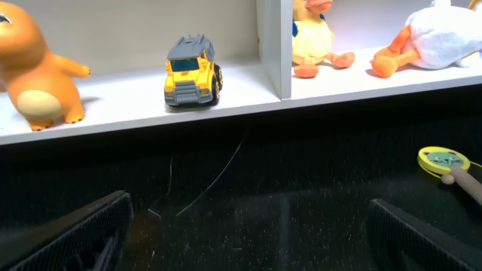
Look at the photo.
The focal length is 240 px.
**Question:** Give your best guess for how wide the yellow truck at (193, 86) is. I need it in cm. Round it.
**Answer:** 7 centimeters

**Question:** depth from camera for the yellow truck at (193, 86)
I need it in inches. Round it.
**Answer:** 11 inches

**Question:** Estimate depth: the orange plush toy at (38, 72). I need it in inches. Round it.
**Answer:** 11 inches

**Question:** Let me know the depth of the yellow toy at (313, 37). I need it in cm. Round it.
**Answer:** 34 centimeters

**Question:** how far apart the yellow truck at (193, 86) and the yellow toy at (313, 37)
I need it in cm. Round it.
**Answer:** 19 centimeters

